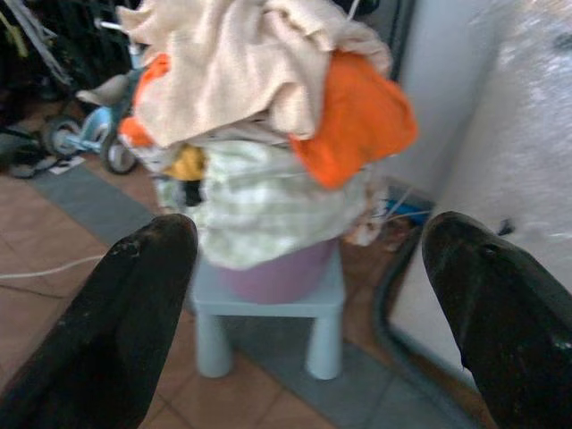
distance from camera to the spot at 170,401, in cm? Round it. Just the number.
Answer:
82
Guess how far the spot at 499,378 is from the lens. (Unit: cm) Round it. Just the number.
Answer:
7
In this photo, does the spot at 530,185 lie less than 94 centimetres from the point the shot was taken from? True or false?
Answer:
true
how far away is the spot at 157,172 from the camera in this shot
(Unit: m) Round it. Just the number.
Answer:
0.39
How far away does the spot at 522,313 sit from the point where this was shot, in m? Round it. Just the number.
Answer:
0.06
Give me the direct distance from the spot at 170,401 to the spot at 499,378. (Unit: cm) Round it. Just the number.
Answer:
90
